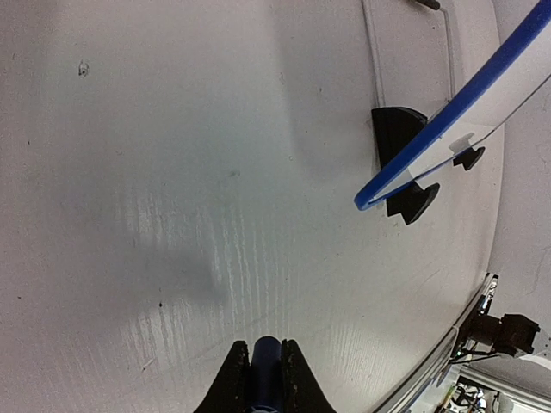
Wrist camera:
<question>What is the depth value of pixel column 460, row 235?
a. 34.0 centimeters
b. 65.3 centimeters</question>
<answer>a</answer>
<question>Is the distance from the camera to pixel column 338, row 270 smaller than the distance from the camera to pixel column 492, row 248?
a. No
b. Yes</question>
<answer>b</answer>
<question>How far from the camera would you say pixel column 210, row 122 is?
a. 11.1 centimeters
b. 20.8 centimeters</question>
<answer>a</answer>
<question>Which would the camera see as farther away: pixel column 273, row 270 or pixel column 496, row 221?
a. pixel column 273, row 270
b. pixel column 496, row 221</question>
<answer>b</answer>
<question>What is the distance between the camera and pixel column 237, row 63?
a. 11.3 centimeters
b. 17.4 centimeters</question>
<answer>a</answer>
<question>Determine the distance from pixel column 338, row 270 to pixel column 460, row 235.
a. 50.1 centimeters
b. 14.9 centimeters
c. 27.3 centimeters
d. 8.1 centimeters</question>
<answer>c</answer>
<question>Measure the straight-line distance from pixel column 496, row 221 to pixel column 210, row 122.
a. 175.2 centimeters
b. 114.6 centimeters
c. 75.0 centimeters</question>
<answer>c</answer>
